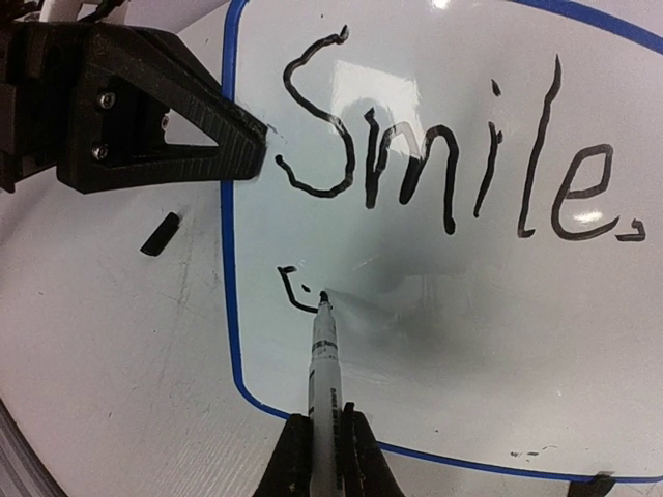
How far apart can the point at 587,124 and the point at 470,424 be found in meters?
0.139

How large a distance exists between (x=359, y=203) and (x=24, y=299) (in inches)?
13.64

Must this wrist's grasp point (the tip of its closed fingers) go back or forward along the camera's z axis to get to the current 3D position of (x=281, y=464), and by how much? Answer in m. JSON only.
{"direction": "back", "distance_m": 0.026}

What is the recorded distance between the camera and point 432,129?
0.340 ft

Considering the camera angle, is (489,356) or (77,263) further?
(77,263)

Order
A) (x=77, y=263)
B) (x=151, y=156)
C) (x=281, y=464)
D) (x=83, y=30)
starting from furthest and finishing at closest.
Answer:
(x=77, y=263)
(x=151, y=156)
(x=83, y=30)
(x=281, y=464)

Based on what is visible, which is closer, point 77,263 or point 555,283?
point 555,283

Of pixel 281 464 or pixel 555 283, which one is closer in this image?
pixel 281 464

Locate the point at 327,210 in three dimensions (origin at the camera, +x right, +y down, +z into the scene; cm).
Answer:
(0.1, -1.4, 12.6)

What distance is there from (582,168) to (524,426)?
0.400 feet

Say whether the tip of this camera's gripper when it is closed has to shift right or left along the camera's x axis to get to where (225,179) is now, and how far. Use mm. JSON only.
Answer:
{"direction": "left", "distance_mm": 39}

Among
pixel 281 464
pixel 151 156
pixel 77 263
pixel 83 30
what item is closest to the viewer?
pixel 281 464

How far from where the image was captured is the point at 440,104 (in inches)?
3.91

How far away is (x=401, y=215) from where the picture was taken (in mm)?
119

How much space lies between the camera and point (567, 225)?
100mm

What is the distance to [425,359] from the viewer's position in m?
0.141

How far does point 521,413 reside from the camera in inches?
5.40

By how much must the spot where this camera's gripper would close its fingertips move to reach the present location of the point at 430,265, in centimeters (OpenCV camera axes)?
(3.5, -4.5, 2.9)

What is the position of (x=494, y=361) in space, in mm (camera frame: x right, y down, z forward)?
(70, 46, 131)

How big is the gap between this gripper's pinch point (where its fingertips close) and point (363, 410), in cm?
7.8

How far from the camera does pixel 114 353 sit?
0.234m

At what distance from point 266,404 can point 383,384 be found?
0.238ft

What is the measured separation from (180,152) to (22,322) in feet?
0.930

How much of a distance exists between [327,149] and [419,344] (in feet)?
0.275

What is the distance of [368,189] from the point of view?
0.389 ft

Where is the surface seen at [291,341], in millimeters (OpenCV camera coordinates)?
(-15, 42, 159)

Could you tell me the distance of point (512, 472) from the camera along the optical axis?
0.503 feet
